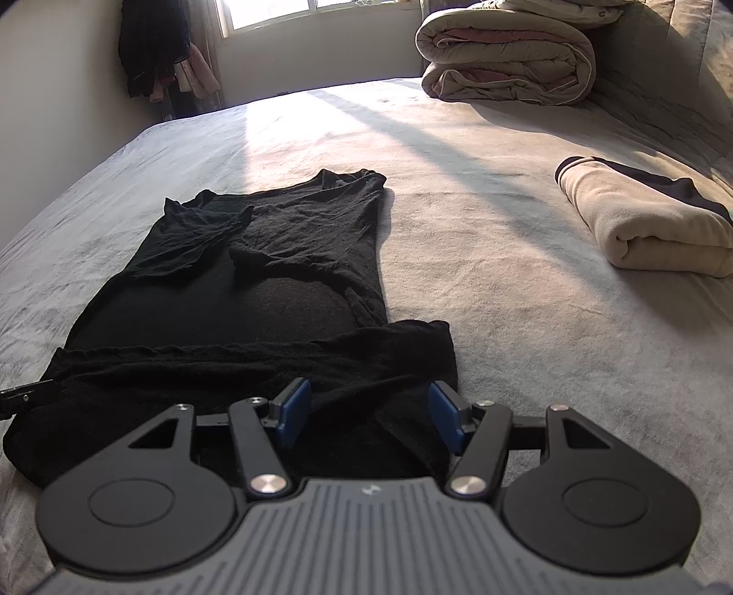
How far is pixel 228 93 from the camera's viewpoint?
2.094 metres

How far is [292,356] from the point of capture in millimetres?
210

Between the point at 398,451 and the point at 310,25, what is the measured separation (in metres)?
2.613

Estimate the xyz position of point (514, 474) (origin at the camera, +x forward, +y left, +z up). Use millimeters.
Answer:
(137, -69, -81)

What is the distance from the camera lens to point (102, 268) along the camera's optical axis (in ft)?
1.199

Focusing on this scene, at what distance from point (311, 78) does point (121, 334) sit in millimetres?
2422

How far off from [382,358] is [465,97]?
83.5cm

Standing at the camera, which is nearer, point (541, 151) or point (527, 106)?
point (541, 151)

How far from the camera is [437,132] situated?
0.534 m

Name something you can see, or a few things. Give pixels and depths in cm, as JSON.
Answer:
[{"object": "folded beige garment", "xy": [651, 229], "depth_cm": 21.2}]

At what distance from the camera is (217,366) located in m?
0.207

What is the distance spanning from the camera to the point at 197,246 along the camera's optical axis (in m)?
0.337

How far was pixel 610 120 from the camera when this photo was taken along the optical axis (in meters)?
0.559

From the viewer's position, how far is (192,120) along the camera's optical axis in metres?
1.249

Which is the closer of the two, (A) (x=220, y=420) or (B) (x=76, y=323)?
(A) (x=220, y=420)

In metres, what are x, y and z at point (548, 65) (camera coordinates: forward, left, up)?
(0.644, -0.477, 0.632)

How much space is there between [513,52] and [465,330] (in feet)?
2.820

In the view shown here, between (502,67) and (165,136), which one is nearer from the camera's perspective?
(502,67)
